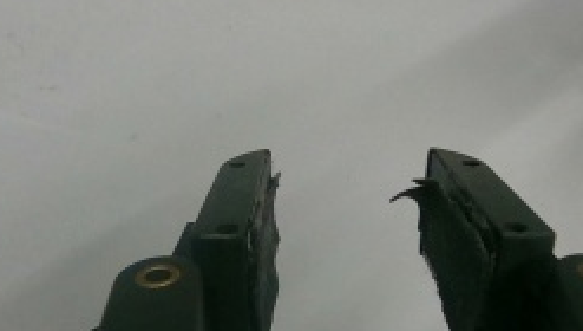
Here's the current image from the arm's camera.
> I'm checking: the surface at [123, 98] further than 100 mm from the camera?
yep
> I'm checking: the surface at [36, 185] further than 90 mm from the camera?
yep
> I'm checking: the surface at [182, 265] further than 40 mm from the camera?
yep
> I'm checking: the surface at [112, 228] further than 80 mm from the camera?
yep
> I'm checking: the surface at [67, 325] further than 280 mm from the camera?
nope
> I'm checking: the surface at [220, 93] further than 80 mm from the camera?
yep
